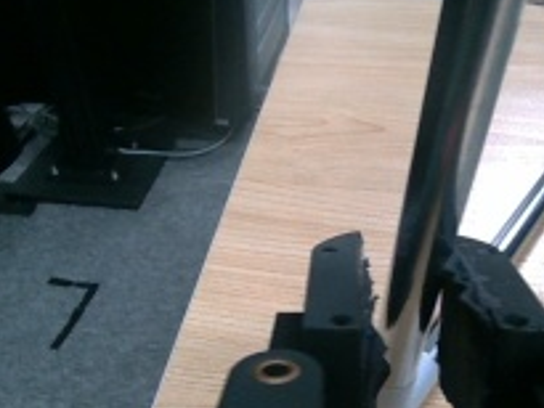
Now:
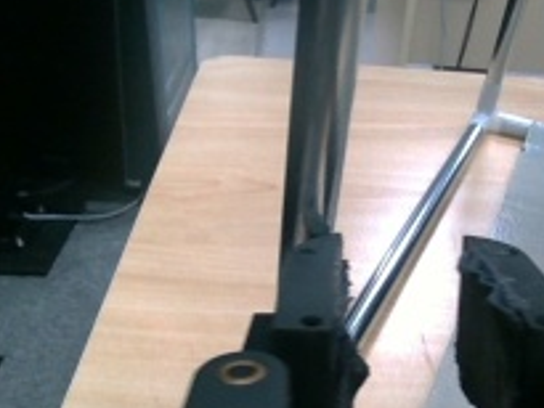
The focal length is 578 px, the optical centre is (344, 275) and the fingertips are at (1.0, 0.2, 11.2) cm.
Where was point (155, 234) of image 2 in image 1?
[262, 172]
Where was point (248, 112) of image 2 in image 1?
[354, 49]
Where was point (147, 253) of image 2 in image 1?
[255, 191]
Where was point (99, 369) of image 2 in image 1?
[210, 307]
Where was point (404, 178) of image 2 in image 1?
[533, 127]
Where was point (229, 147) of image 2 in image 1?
[335, 85]
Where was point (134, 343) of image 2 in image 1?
[243, 282]
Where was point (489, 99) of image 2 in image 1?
out of view
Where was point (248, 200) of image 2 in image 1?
[355, 141]
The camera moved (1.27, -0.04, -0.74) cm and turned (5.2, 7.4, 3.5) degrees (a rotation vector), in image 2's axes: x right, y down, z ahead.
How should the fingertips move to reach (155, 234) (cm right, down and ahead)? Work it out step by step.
In image 1: (262, 172)
Lens distortion: small
With the camera's turn undone = (262, 172) rotated by (-5.2, -7.4, -3.5) degrees = (181, 231)
Shift in x = 181 - 155 = 26 px
Pixels from centre = 181 - 344 = -163 px
Depth = (focal length × move right - pixels from centre × move ahead) / shift = (578 × 1.27 - (-163) × (-0.74)) / 26 = (734.06 - 120.62) / 26 = 613.44 / 26 = 23.6 cm
Right of the camera = (x - centre x) × depth / focal length = (155 - 344) × 23.6 / 578 = -7.7 cm
Down from the camera = (y - centre y) × depth / focal length = (234 - 275) × 23.6 / 578 = -1.7 cm
Offset = (right, down, depth) - fingertips = (-7.7, -1.7, 23.6) - (1.0, 0.2, 11.2) = (-8.7, -1.9, 12.4) cm
Between the fingers? no
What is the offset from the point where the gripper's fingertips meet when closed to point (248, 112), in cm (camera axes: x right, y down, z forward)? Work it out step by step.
In image 1: (354, 49)
Lens distortion: small
With the camera's turn undone = (354, 49) rotated by (-5.2, -7.4, -3.5) degrees = (268, 108)
Shift in x = 268 - 248 = 20 px
Pixels from centre = 268 - 344 = -76 px
Depth = (focal length × move right - pixels from centre × move ahead) / shift = (578 × 1.27 - (-76) × (-0.74)) / 20 = (734.06 - 56.24) / 20 = 677.82 / 20 = 33.9 cm
Right of the camera = (x - centre x) × depth / focal length = (248 - 344) × 33.9 / 578 = -5.6 cm
Down from the camera = (y - centre y) × depth / focal length = (112 - 275) × 33.9 / 578 = -9.6 cm
Offset = (right, down, depth) - fingertips = (-5.6, -9.6, 33.9) - (1.0, 0.2, 11.2) = (-6.6, -9.8, 22.7) cm
Between the fingers? no
